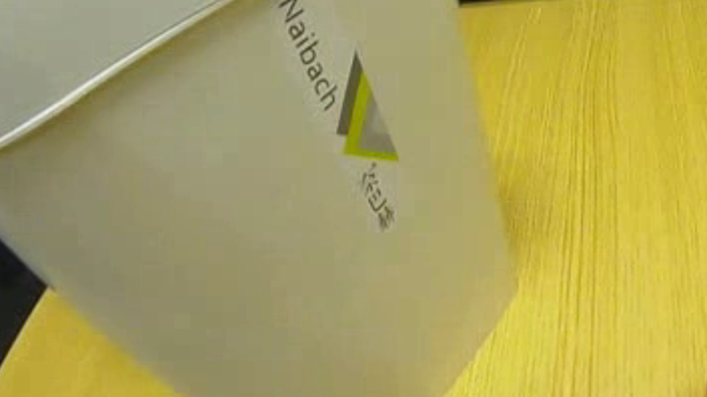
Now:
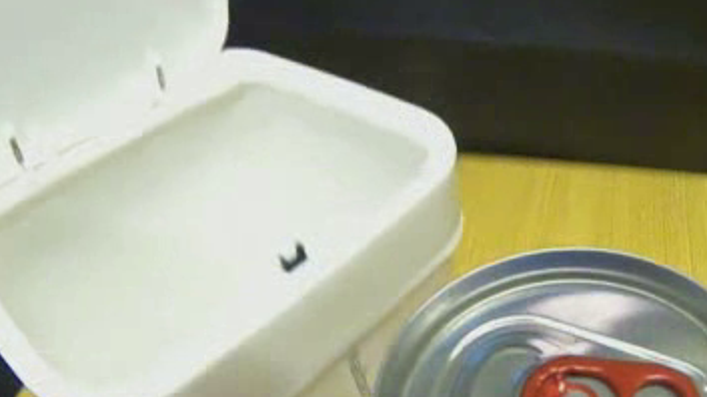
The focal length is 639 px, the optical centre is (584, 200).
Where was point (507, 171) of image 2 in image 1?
[542, 10]
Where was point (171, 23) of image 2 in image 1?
out of view
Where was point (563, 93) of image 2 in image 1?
out of view
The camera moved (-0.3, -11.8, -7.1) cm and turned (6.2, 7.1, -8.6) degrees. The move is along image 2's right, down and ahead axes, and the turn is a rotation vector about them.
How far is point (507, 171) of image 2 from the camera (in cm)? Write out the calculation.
In image 1: (542, 10)
Lens distortion: too large to triangulate
Depth by eye: about 65.6 cm
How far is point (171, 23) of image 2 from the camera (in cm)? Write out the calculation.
In image 1: out of view, so can't triangulate
Depth by eye: about 27.3 cm
